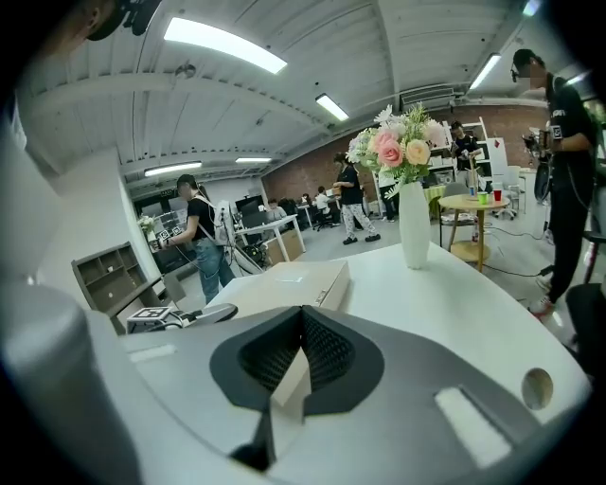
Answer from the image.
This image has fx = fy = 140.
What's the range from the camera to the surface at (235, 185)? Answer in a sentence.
Measured from the camera, the surface at (235, 185) is 4.72 metres away.
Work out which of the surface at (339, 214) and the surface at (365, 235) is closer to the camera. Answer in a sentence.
In the depth comparison of the surface at (339, 214) and the surface at (365, 235), the closer one is the surface at (365, 235).
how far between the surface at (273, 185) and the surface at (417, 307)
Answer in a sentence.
In the real scene, the surface at (273, 185) and the surface at (417, 307) are separated by 5.77 metres, point to point.
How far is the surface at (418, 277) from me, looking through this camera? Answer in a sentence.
The surface at (418, 277) sits 0.28 metres from the camera.
